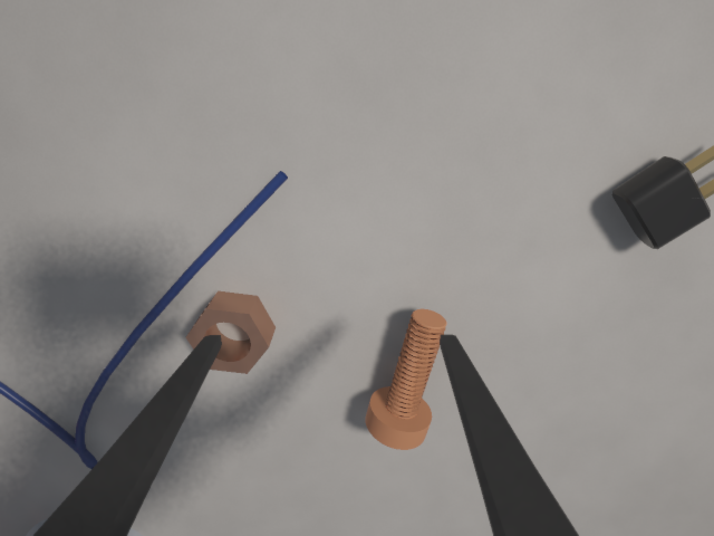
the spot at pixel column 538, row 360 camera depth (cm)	22.0
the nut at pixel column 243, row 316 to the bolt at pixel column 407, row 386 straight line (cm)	7.9
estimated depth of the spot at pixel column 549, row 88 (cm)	16.9
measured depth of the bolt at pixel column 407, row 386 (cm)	20.2
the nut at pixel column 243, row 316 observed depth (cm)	19.4
